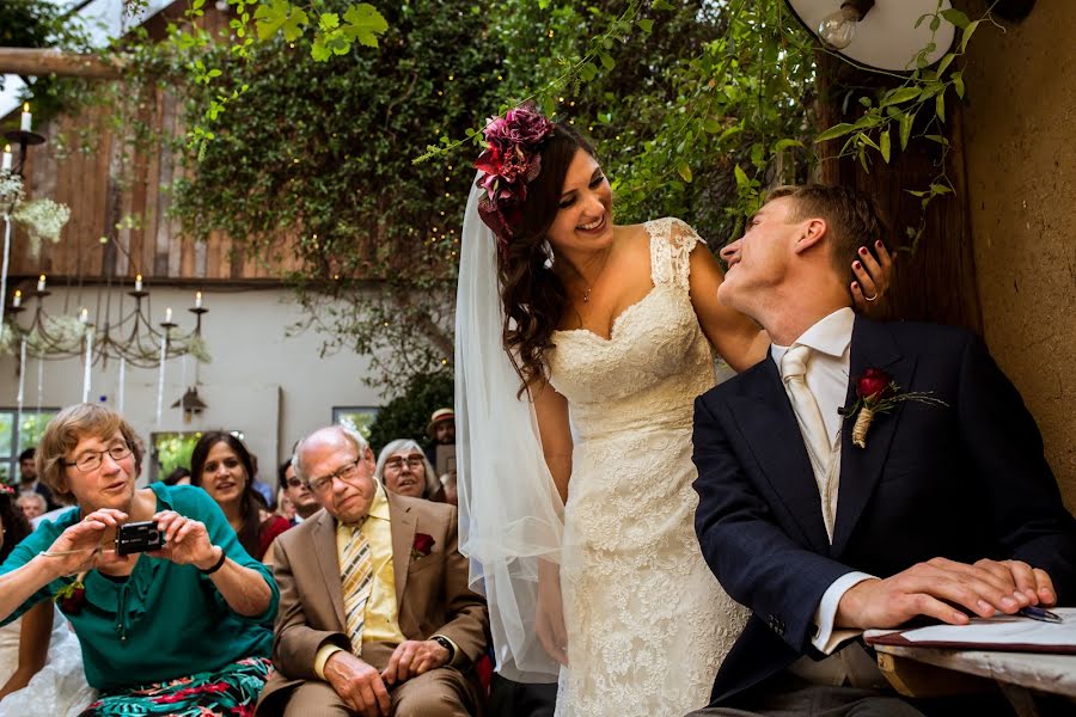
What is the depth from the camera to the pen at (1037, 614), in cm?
133.8
